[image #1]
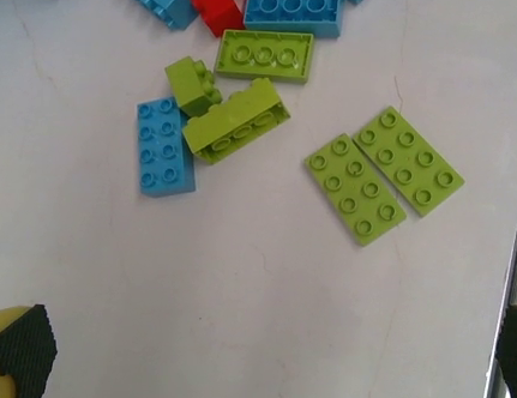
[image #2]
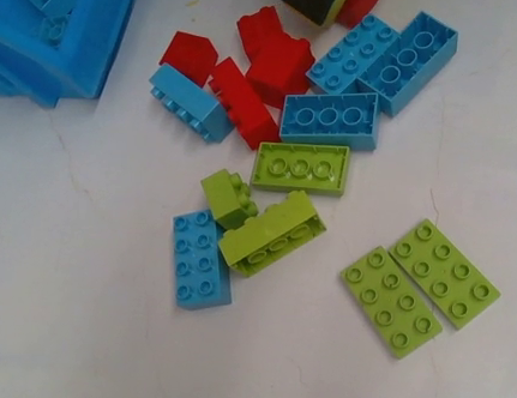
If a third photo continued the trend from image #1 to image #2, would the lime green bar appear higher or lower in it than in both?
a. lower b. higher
a
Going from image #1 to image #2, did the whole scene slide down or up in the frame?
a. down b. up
a
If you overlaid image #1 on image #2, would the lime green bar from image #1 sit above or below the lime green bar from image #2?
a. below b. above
b
